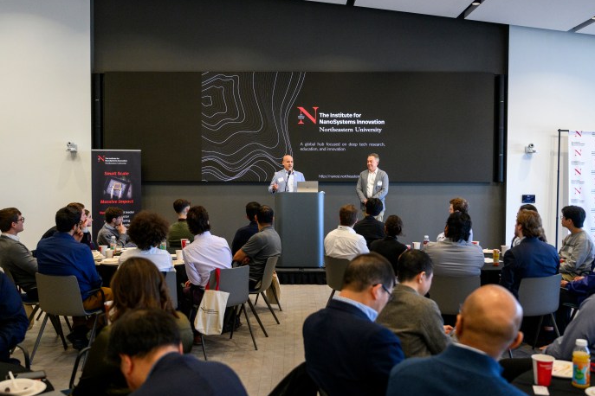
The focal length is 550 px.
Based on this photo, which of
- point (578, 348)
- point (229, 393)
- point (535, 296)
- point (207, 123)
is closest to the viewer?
point (229, 393)

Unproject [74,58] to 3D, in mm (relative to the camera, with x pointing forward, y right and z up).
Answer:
(9071, -3680, 2312)

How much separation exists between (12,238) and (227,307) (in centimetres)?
200

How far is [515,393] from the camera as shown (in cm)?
138

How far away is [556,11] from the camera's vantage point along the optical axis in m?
8.36

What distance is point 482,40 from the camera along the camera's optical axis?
9267 mm

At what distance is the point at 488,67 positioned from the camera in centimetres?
928

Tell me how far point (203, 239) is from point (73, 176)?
5.18 meters

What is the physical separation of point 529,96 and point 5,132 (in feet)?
28.4

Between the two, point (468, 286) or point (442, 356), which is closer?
point (442, 356)

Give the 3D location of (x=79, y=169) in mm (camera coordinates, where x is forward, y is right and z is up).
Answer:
(9007, -3596, 478)

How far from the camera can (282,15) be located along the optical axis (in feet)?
30.2

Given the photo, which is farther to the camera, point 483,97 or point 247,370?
point 483,97

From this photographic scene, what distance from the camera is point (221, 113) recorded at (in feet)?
29.6

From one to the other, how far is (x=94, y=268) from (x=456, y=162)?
633 centimetres

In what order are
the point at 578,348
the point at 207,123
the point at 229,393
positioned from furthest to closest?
the point at 207,123, the point at 578,348, the point at 229,393

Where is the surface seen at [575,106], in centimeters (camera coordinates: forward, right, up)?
(930, 467, 153)

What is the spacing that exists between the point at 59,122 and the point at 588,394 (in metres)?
8.81

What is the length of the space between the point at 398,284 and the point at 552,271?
252cm

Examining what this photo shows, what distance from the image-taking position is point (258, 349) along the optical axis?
4925 mm

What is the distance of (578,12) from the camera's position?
8.31m

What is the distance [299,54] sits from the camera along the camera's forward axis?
9.24 m

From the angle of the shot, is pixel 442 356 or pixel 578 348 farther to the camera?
pixel 578 348
